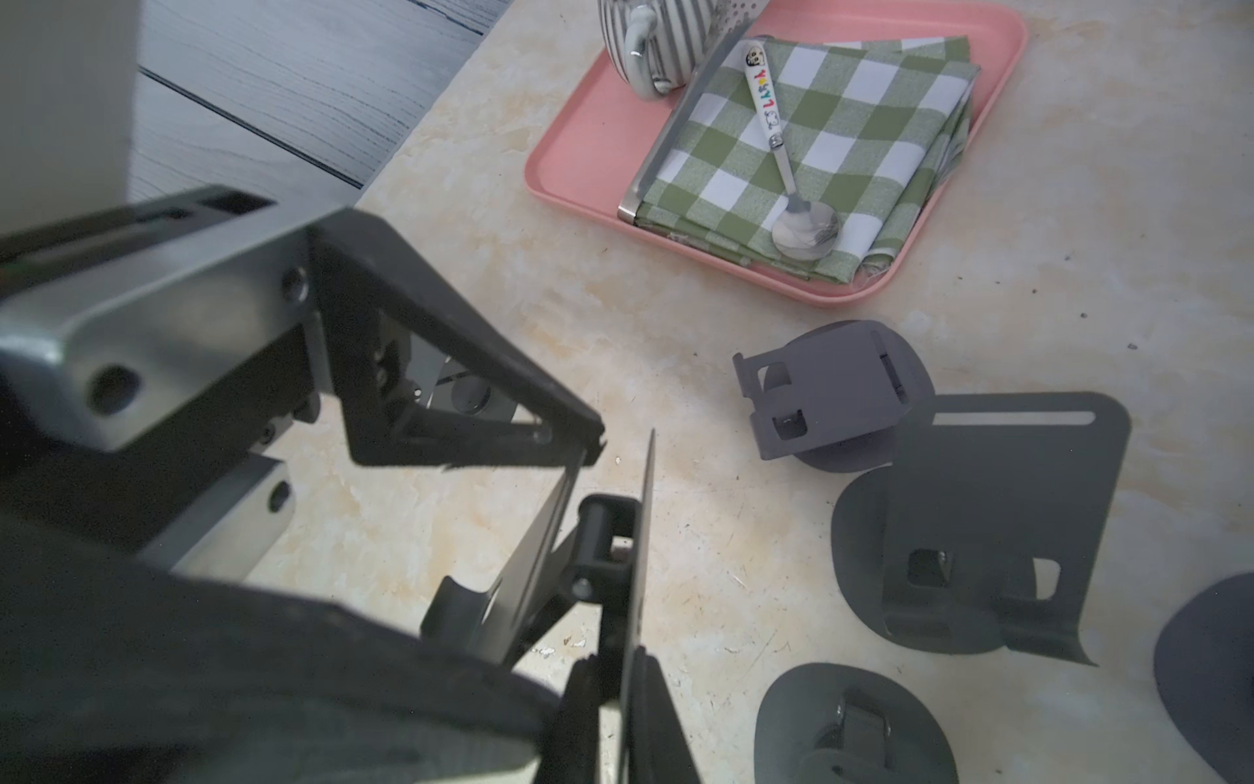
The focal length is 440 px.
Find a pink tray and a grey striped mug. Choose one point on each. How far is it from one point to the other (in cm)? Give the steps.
Pink tray: at (585, 159), depth ≈ 37.8 cm
Grey striped mug: at (655, 34), depth ≈ 30.5 cm
Offset across the image ≈ 6.8 cm
Depth offset = 37.8 - 30.5 = 7.3 cm
Total distance = √(offset across the image² + depth offset²) = √(6.8² + 7.3²) = 10.0 cm
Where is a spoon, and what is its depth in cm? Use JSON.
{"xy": [803, 232], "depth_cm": 26.4}
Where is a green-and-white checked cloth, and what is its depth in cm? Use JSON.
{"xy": [872, 99], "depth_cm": 28.4}
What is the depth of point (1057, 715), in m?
0.181
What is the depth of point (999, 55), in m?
0.278
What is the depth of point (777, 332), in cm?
27.3
